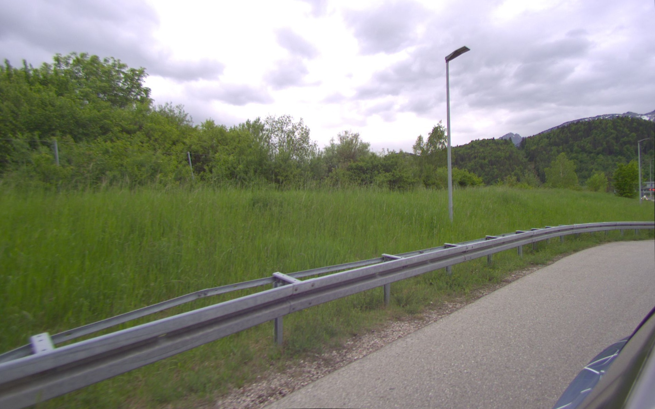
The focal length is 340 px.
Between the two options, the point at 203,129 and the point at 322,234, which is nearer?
the point at 322,234

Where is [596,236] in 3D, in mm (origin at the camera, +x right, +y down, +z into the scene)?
(9990, 1252, 12400)

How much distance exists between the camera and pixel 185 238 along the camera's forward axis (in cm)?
534

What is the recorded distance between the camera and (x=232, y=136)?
16.3 m

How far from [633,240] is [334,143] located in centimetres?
1551

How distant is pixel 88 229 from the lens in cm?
517

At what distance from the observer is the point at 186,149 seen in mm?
15494

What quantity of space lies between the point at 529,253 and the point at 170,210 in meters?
9.56

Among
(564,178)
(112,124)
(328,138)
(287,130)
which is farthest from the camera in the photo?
(564,178)

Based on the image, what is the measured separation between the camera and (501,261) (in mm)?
8255

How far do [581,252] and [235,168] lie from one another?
11850mm

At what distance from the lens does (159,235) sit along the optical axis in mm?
5437

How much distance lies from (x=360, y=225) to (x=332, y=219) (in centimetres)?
80

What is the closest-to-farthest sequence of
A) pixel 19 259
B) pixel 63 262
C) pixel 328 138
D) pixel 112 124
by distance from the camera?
1. pixel 19 259
2. pixel 63 262
3. pixel 112 124
4. pixel 328 138

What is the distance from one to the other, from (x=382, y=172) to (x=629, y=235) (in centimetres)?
1096

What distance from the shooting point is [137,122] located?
15203 millimetres

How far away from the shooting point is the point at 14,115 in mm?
12966

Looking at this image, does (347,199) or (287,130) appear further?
(287,130)

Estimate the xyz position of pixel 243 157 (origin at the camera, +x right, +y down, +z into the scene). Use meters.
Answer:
(-3.08, -1.61, 13.07)

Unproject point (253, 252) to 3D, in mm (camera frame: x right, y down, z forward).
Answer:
(-1244, 883, 6035)

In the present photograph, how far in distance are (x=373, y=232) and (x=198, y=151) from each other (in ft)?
35.5

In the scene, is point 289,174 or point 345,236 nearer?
point 345,236

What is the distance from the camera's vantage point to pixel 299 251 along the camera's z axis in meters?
6.30
